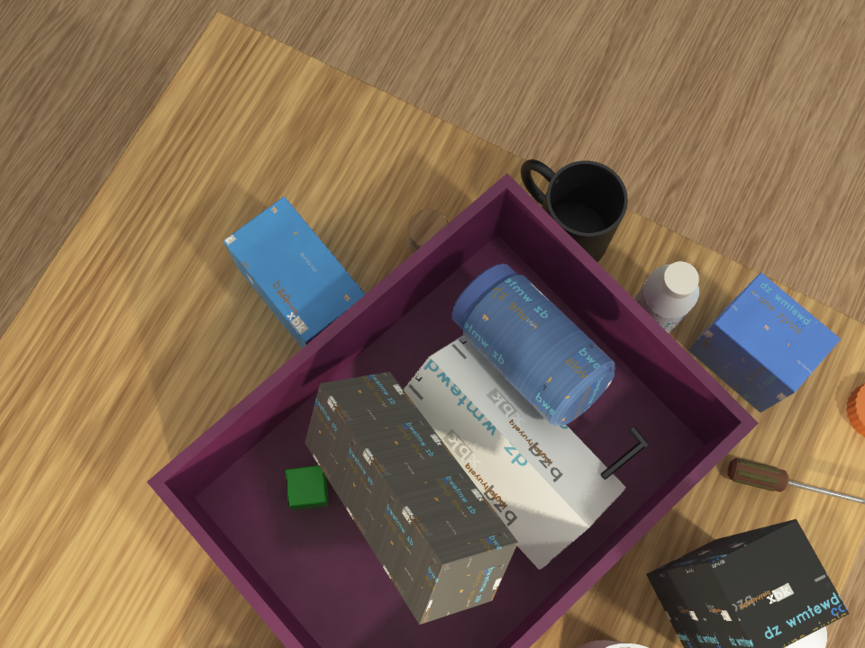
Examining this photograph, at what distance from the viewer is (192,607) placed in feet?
3.065

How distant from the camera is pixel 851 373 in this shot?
998mm

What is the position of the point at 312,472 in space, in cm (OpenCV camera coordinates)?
(-10.7, 13.2, 93.1)

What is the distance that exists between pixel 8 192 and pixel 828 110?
1.464 m

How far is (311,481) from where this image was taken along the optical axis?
0.929 meters

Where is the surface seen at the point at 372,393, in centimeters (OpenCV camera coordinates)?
(-4.9, 5.8, 86.6)

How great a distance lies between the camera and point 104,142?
6.111 feet

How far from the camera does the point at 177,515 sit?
2.748ft

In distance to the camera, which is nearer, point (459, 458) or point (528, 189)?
point (459, 458)

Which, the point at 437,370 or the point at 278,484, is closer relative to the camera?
the point at 437,370

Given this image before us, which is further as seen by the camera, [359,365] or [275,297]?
[359,365]

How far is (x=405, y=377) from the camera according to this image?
0.989 meters

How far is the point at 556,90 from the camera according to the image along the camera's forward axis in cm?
190.0

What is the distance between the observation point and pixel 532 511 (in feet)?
2.893

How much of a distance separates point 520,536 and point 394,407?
16.1cm

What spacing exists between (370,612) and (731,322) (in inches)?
16.00

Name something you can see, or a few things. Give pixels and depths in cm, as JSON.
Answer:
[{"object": "hex key", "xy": [628, 455], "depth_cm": 90.0}, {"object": "box", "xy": [408, 496], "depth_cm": 78.0}]

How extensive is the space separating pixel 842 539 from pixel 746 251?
93.9 cm
